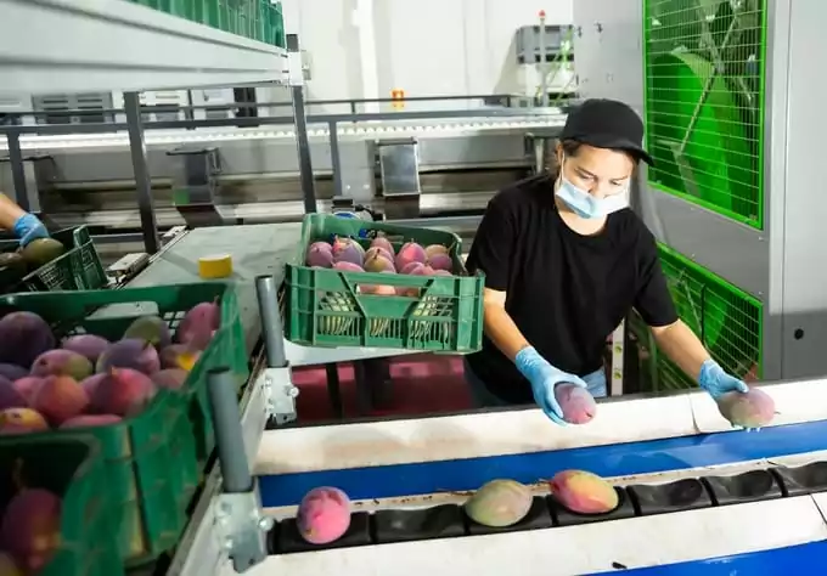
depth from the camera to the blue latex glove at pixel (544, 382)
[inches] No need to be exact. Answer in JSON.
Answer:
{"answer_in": 93}
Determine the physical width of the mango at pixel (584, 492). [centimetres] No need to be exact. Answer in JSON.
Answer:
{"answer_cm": 7}
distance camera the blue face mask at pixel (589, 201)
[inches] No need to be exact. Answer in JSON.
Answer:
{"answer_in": 105}
